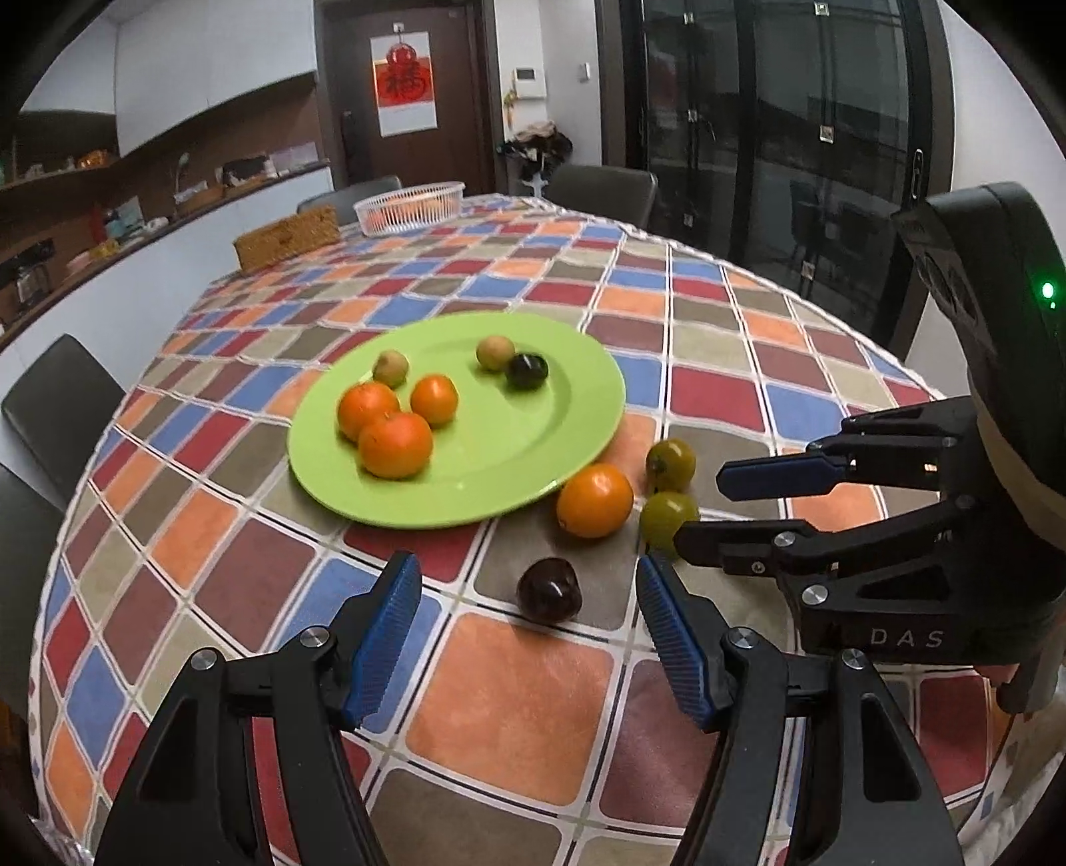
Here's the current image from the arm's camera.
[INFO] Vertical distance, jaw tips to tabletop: 5.0cm
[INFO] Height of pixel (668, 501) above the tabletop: 2.3cm
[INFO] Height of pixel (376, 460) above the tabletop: 2.8cm
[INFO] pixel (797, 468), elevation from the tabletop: 5.9cm
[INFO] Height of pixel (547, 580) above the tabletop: 2.3cm
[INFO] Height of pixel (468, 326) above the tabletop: 1.7cm
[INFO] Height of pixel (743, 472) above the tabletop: 4.5cm
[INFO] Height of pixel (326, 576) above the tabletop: 0.0cm
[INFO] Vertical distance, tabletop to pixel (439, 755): 0.0cm
